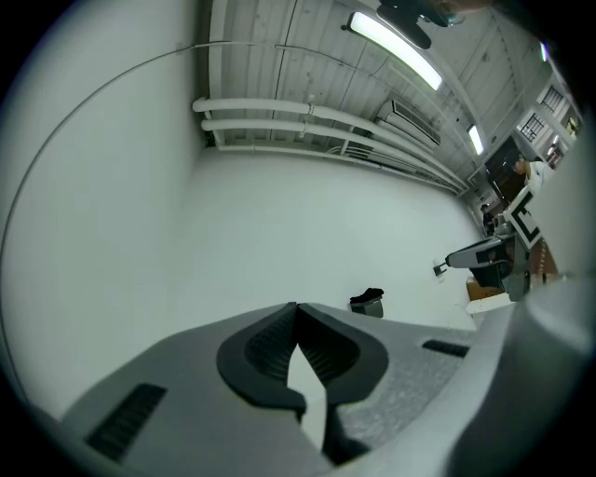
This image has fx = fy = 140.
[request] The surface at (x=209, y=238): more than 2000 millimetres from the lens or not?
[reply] no
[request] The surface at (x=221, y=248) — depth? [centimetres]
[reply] about 79.1 centimetres
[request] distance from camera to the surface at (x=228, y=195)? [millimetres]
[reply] about 993 millimetres
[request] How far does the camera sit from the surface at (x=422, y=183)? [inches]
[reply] about 83.5 inches
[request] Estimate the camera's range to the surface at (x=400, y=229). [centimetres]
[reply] about 124.0 centimetres
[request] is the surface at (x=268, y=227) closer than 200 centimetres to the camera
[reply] yes
